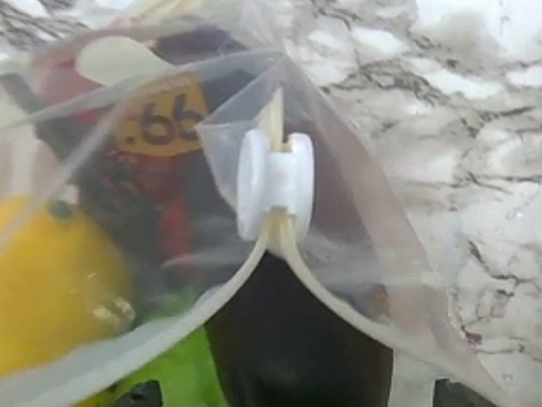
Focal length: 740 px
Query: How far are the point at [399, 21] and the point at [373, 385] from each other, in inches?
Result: 7.6in
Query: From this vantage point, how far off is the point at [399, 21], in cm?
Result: 31.5cm
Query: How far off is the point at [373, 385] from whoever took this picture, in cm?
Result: 16.4cm
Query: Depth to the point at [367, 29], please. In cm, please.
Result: 31.8cm
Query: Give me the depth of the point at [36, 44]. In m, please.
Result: 0.353m
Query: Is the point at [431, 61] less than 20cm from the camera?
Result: No
